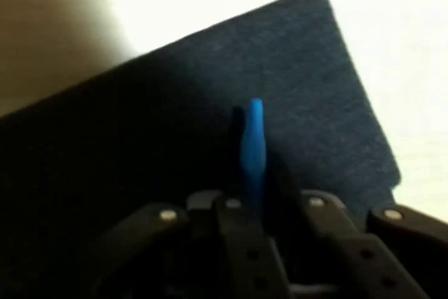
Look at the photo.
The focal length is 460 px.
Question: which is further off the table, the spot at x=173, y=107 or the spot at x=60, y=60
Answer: The spot at x=173, y=107

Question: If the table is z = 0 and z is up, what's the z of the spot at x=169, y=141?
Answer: 0.8 inches

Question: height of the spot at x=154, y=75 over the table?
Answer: 0.7 inches

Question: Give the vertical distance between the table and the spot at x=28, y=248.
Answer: 0.9 inches

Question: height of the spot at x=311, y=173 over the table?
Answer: 0.7 inches

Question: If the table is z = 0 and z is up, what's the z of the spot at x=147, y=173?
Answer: 0.9 inches

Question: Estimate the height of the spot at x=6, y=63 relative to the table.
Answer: 0.0 inches

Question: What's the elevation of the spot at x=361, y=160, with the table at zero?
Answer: 0.7 inches

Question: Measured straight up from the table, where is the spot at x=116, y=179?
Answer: 0.9 inches

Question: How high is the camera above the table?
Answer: 7.7 inches

